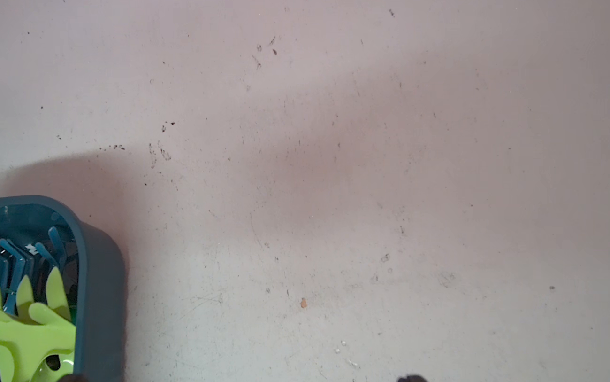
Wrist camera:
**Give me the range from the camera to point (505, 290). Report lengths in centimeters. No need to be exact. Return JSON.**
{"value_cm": 22}

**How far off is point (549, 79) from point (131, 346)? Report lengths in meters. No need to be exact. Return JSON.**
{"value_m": 0.36}

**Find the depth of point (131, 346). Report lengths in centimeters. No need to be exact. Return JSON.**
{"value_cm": 21}

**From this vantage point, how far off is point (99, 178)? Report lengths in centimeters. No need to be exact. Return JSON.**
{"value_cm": 25}

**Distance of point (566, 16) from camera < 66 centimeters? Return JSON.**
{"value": true}

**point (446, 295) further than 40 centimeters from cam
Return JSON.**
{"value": false}

